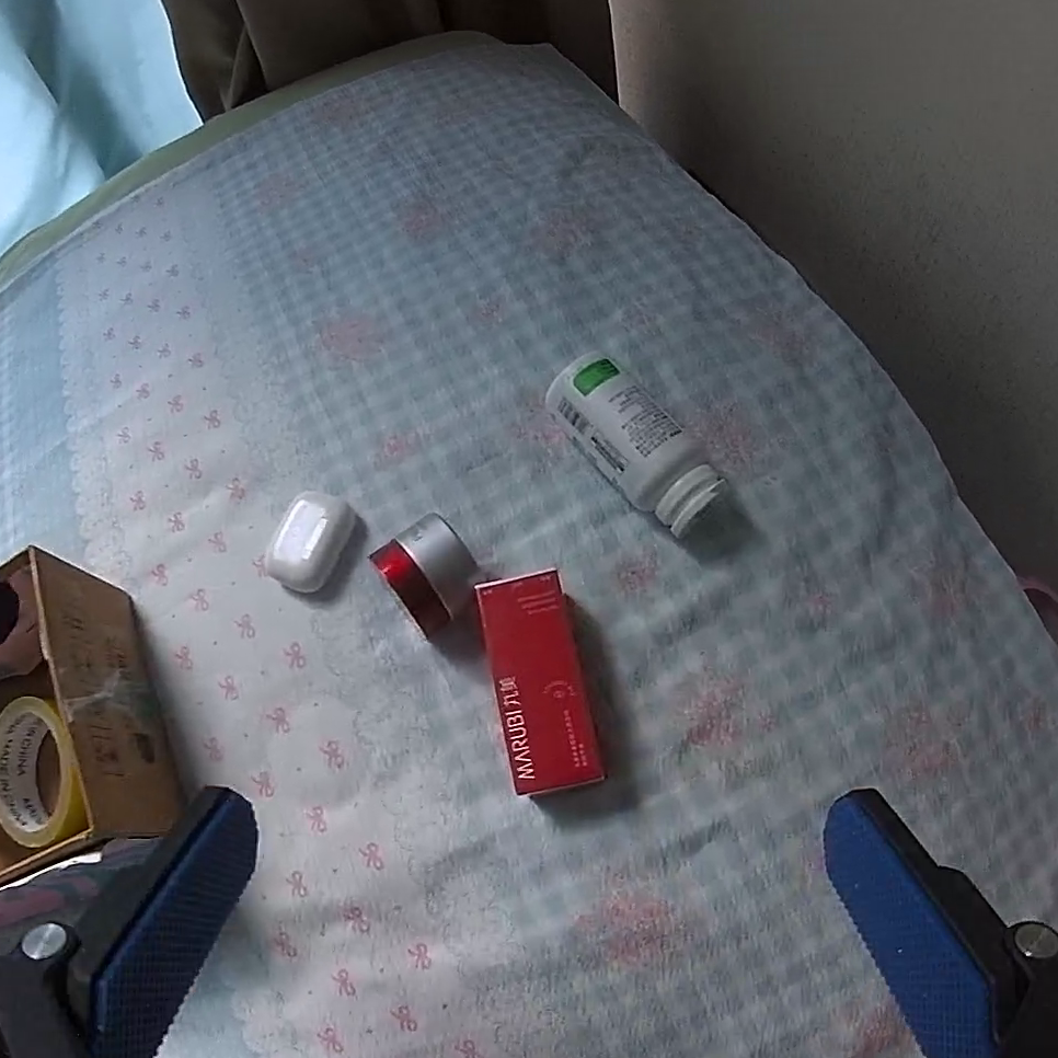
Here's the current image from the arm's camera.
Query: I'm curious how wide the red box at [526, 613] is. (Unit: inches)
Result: The physical width of the red box at [526, 613] comes out to 1.7 inches.
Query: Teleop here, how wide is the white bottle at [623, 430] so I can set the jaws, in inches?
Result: From the image, the width of the white bottle at [623, 430] is estimated at 1.8 inches.
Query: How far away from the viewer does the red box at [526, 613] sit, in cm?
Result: The estimated depth of the red box at [526, 613] from the camera is 32.3 centimeters.
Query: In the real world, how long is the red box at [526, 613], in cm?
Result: The maximum extent of the red box at [526, 613] is roughly 10.3 centimeters.
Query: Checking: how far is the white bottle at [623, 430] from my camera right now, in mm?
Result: The white bottle at [623, 430] is at a depth of 335 millimeters.
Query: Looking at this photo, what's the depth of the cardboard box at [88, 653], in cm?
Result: The estimated depth of the cardboard box at [88, 653] from the camera is 31.2 centimeters.
